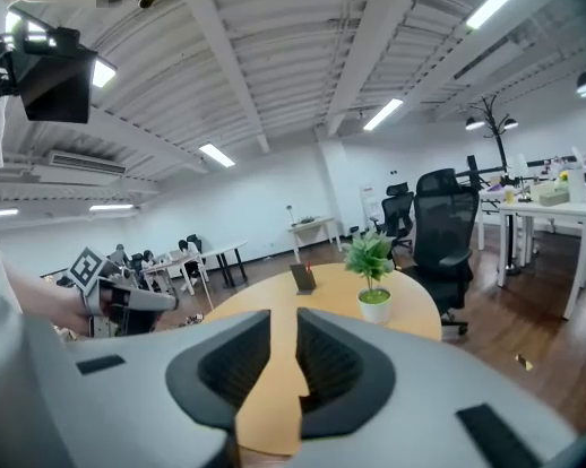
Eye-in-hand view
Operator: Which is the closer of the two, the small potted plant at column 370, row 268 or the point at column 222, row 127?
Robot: the small potted plant at column 370, row 268
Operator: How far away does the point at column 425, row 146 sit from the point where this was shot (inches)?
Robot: approx. 160 inches
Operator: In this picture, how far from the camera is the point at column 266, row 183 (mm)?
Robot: approx. 4214 millimetres
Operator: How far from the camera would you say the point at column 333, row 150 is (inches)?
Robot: approx. 155 inches
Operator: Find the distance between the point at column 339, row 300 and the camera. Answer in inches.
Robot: approx. 28 inches
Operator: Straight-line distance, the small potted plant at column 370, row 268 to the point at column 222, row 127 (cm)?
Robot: approx. 352 centimetres
